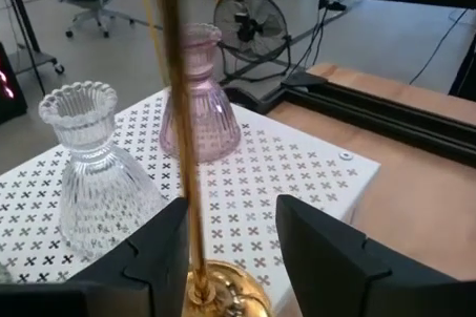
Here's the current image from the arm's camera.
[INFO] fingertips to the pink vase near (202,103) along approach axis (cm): 15.5
